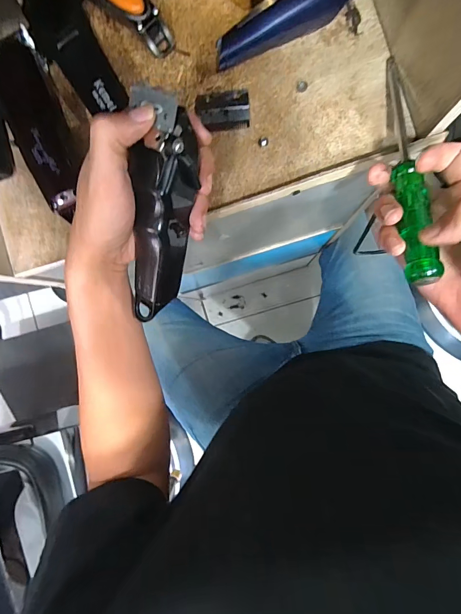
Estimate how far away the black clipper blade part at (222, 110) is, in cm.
31.5
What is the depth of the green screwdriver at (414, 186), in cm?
27.9
